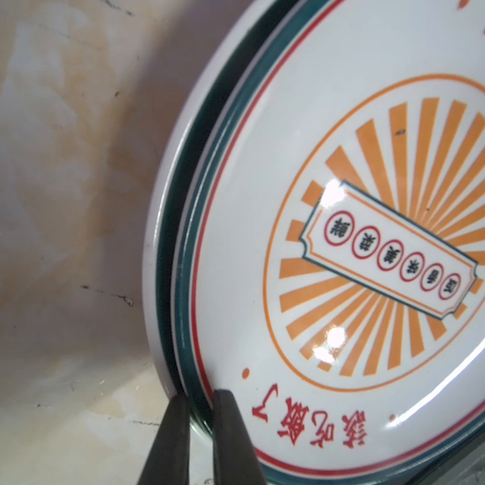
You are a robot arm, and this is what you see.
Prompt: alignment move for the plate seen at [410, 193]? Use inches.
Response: right by 3.0 inches; up by 1.9 inches

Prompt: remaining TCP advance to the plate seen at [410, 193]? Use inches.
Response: 1.7 inches

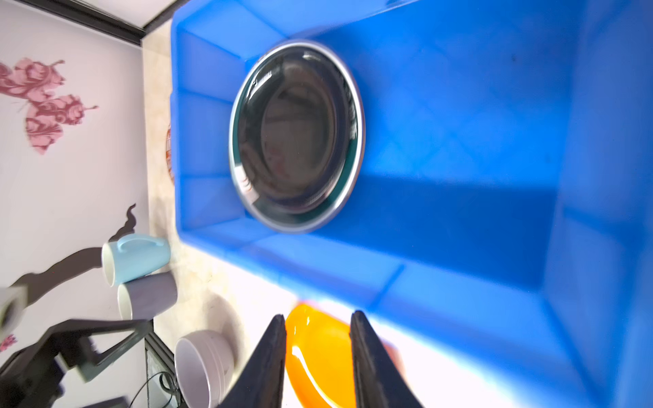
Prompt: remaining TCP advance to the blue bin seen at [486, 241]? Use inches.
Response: 3.2 inches

